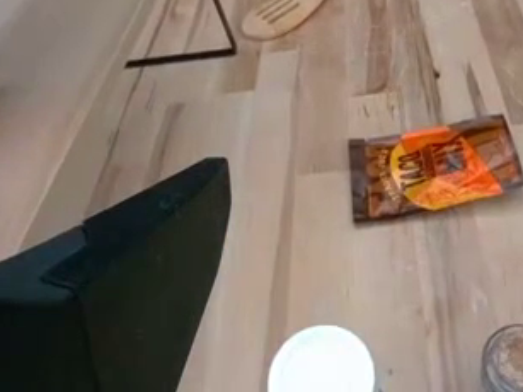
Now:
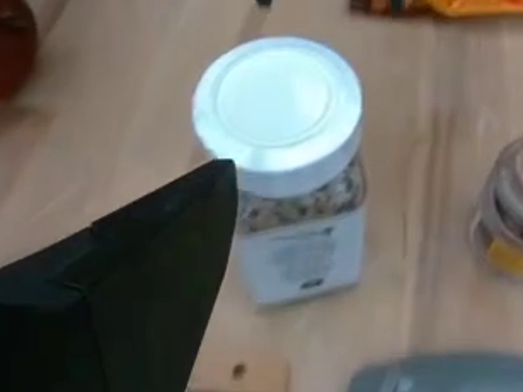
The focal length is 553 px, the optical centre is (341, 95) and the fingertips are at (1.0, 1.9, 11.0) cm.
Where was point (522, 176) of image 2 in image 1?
[500, 371]
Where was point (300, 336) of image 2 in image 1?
out of view
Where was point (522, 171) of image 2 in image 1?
[499, 366]
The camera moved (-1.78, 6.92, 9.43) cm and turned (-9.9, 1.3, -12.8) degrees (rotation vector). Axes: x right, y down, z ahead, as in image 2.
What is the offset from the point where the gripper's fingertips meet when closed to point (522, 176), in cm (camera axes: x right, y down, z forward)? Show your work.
Match in image 1: (500, 371)
Lens distortion: small
Corrected for the turn = (500, 371) rotated by (9.9, -1.3, 12.8) degrees = (426, 284)
Shift in y = 284 − 176 = 108 px
Pixels from centre = 284 − 95 = 189 px
Depth = (focal length × move down − pixels from centre × move ahead) ÷ shift = (553 × 6.92 − 189 × 9.43) ÷ 108 = (3826.76 − 1782.27) ÷ 108 = 2044.49 ÷ 108 = 18.9 cm
Right of the camera = (x − centre x) × depth ÷ focal length = (522 − 341) × 18.9 ÷ 553 = 6.2 cm
Down from the camera = (y − centre y) × depth ÷ focal length = (176 − 95) × 18.9 ÷ 553 = 2.8 cm
Offset = (right, down, depth) − fingertips = (6.2, 2.8, 18.9) − (1.0, 1.9, 11.0) = (5.2, 0.9, 7.9) cm
Between the fingers? no
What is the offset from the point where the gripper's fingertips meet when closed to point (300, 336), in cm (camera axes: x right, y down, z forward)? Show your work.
Match in image 1: out of view, so can't triangulate
Estimated depth ≈ 20.8 cm
Right of the camera = (x − centre x) × depth ÷ focal length = (300 − 341) × 20.8 ÷ 553 = -1.5 cm
Down from the camera = (y − centre y) × depth ÷ focal length = (336 − 95) × 20.8 ÷ 553 = 9.1 cm
Offset = (right, down, depth) − fingertips = (-1.5, 9.1, 20.8) − (1.0, 1.9, 11.0) = (-2.5, 7.2, 9.8) cm
Between the fingers? no
